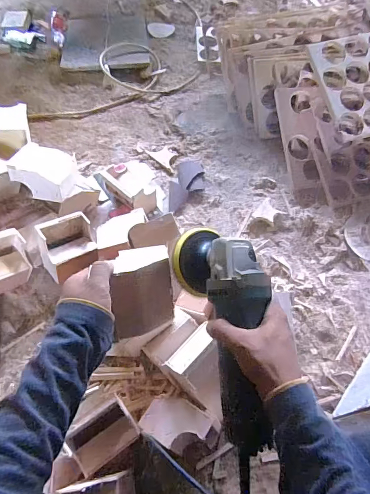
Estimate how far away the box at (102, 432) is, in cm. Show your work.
Endpoints: (75, 461), (131, 415)
True span ≈ 11.6 cm
Span in pixels = √((131 - 75)² + (461 - 415)²) = 72 px
Focal length ≈ 360 px
Distance from the camera = focal length × true span / span in pixels = 360 × 11.6 / 72 = 58.0 cm
